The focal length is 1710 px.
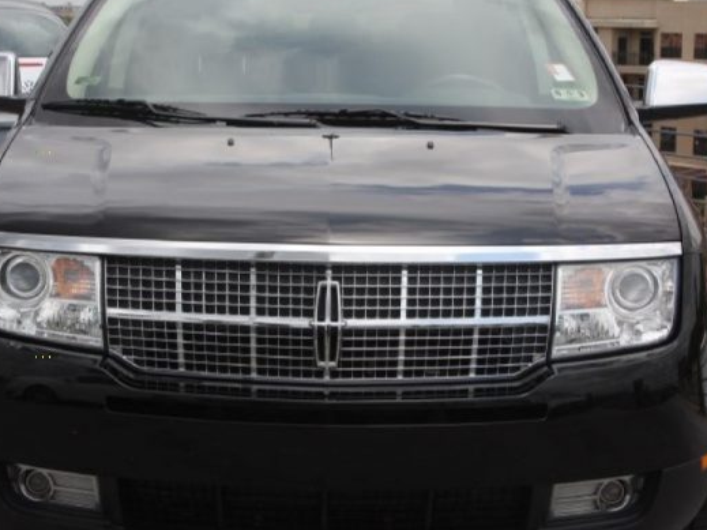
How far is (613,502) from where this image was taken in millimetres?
3840

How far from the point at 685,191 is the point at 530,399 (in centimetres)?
117

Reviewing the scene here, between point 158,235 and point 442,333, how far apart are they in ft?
2.13

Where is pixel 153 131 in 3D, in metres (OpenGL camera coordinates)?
(-0.52, 0.35, -4.41)

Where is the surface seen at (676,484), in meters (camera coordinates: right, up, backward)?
(0.72, -0.49, -3.85)

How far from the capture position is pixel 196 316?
12.0 ft

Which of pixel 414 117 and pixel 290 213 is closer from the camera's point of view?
pixel 290 213

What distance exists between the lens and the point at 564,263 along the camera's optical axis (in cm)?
371

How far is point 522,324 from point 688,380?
41cm

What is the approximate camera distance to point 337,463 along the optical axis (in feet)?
11.7

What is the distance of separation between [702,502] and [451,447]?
2.46 feet

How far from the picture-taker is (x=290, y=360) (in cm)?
364

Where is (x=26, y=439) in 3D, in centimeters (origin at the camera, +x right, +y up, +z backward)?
(-71, -38, -370)

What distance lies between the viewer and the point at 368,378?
11.9ft

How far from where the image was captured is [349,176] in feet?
13.1

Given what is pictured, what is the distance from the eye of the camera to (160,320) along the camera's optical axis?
12.0ft

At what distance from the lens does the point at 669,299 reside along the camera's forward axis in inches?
151

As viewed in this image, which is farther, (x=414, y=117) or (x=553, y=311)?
(x=414, y=117)

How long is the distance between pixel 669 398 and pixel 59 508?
137 centimetres

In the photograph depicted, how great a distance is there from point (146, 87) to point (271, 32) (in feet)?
1.44

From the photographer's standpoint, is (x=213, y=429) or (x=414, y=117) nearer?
(x=213, y=429)
